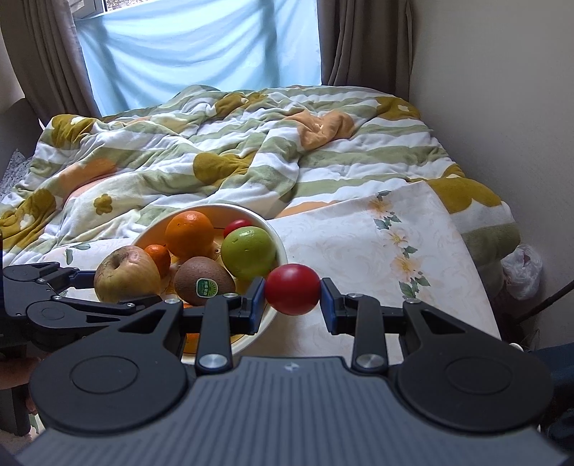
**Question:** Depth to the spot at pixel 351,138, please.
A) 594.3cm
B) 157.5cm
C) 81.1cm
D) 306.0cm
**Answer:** C

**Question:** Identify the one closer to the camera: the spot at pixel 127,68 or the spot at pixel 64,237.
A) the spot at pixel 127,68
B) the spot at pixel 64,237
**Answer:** B

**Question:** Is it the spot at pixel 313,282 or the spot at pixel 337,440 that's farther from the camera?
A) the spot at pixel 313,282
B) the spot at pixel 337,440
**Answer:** A

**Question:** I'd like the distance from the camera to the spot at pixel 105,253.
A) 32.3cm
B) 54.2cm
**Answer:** A

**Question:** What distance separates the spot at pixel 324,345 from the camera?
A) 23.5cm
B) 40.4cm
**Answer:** A

